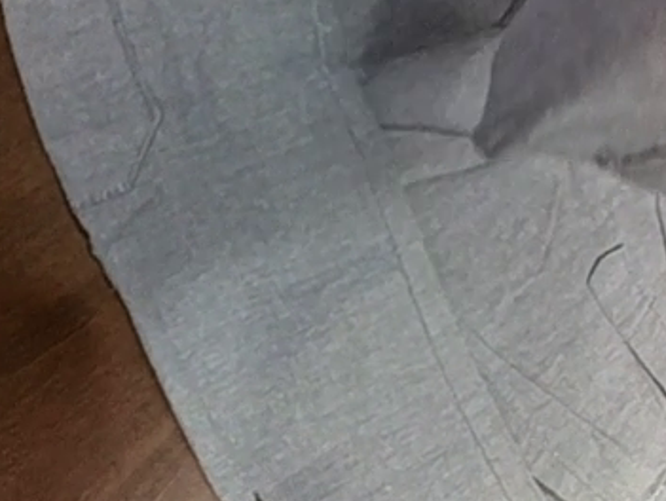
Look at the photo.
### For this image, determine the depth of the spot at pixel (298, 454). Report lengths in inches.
Roughly 7.4 inches.

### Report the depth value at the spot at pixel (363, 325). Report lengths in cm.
About 19.4 centimetres.

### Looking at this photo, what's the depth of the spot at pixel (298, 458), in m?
0.188 metres from the camera.

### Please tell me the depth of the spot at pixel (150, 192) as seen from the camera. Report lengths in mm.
I'd say 173 millimetres.

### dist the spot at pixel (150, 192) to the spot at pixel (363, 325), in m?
0.074 metres or so.

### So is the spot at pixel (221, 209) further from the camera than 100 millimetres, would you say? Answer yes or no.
yes

